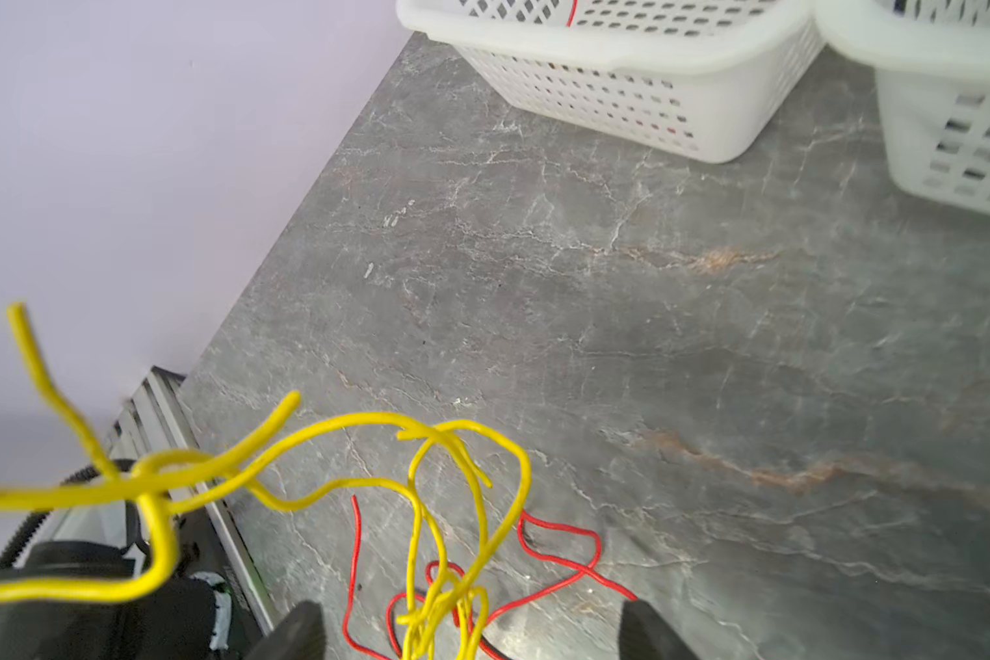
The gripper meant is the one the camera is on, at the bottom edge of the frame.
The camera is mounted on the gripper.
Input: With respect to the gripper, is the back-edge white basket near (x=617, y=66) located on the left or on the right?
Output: right
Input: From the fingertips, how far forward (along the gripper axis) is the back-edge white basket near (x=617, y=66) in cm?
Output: 16.0 cm
